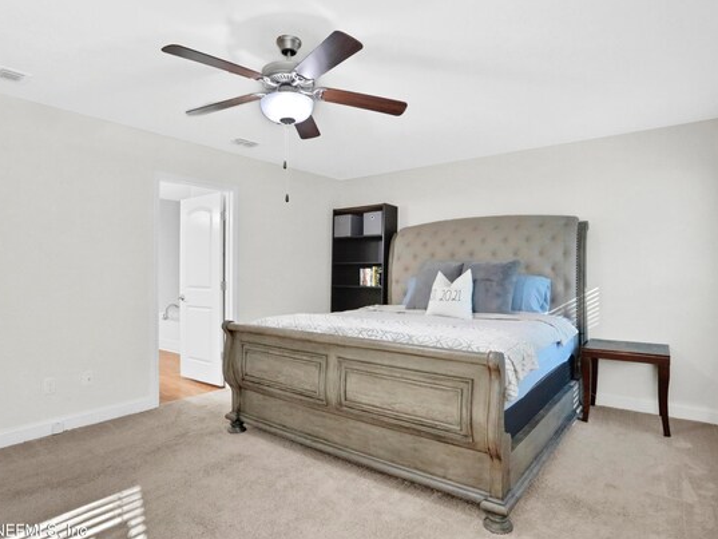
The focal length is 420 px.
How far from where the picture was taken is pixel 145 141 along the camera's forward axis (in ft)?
12.1

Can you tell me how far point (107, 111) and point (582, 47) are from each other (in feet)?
10.7

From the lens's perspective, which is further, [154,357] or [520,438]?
[154,357]

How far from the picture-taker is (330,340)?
8.27 feet

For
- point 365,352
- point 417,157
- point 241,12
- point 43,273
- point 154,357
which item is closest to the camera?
point 241,12

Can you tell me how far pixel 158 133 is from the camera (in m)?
3.77

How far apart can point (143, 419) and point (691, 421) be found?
4.32m

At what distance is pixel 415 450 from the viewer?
7.21 ft

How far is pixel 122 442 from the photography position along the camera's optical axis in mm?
2959

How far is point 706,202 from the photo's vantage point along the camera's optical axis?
128 inches

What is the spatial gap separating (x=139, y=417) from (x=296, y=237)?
2443 mm

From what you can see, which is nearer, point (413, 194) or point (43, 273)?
point (43, 273)

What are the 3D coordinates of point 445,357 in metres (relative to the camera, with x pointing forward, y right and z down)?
(2.06, 0.43, 0.43)

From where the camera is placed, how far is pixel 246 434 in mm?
3063

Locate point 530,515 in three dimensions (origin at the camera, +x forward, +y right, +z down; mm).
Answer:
(2002, 819, 1175)

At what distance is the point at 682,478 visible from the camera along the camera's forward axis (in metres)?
2.34

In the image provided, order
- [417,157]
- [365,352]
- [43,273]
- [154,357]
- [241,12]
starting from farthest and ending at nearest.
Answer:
[417,157] → [154,357] → [43,273] → [365,352] → [241,12]

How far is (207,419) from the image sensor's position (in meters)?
3.41

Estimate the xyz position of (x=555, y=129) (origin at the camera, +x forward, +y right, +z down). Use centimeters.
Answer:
(353, 165, -118)

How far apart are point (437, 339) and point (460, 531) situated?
0.87m

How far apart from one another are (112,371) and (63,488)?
50.6 inches

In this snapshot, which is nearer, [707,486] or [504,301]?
[707,486]

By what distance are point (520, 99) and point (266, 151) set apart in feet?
8.12
